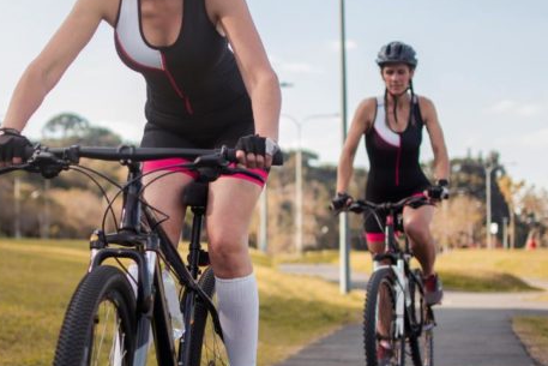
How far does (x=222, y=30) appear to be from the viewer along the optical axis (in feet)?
12.9

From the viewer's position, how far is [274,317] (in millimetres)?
13663

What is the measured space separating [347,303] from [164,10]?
13821 millimetres

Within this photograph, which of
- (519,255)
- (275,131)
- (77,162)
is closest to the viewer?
(77,162)

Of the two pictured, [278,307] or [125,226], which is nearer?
[125,226]

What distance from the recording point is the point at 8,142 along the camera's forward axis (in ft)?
10.2

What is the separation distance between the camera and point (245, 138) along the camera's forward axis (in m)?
3.18

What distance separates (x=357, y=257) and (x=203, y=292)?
43.0 meters

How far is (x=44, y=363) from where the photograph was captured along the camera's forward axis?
7541 mm

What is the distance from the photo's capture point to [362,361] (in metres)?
8.69

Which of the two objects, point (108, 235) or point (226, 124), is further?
point (226, 124)

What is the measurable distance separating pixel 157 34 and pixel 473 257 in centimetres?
3703

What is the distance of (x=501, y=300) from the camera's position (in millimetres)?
20394

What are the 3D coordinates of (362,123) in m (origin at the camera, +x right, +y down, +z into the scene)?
(0.65, -0.45, 7.26)

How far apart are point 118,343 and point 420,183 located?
4449 millimetres

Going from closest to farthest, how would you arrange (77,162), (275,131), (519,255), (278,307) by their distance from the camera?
(77,162)
(275,131)
(278,307)
(519,255)

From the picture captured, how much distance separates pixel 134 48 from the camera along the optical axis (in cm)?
392

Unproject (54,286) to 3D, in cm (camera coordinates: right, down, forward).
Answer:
(-338, 159, 1455)

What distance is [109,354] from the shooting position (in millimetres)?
3027

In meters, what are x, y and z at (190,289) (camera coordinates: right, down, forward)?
(-0.34, 0.44, 3.90)

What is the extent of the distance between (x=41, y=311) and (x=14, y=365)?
3.83 m

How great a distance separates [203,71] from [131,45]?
322 mm
